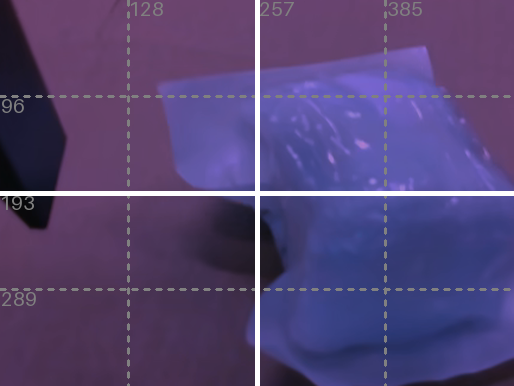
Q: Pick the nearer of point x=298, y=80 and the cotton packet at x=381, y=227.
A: the cotton packet at x=381, y=227
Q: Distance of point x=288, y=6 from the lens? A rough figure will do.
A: about 23 cm
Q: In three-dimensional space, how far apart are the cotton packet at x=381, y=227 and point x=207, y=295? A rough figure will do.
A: about 5 cm
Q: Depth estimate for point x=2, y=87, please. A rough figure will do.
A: about 10 cm
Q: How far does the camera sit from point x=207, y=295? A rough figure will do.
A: about 15 cm
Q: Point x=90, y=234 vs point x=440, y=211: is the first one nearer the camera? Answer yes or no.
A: no
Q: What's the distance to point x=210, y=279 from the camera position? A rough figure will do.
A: about 16 cm
